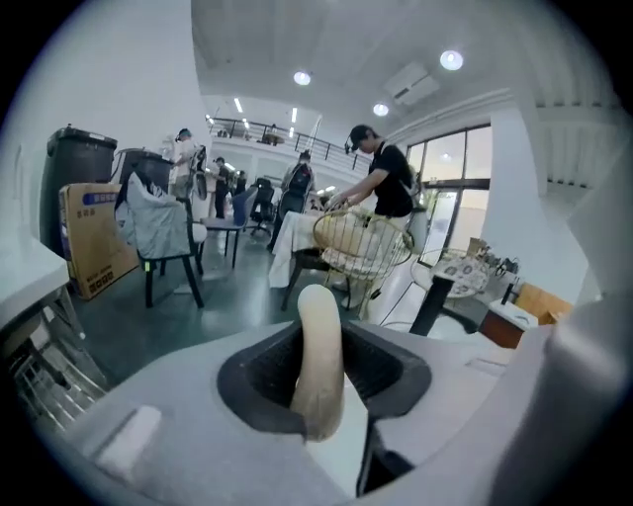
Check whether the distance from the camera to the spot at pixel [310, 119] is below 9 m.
yes
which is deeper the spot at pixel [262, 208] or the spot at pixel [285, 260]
That's the spot at pixel [262, 208].
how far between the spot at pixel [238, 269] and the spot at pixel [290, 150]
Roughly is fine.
Somewhere around 5.2 m.
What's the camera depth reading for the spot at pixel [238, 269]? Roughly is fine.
Close to 1.4 m.
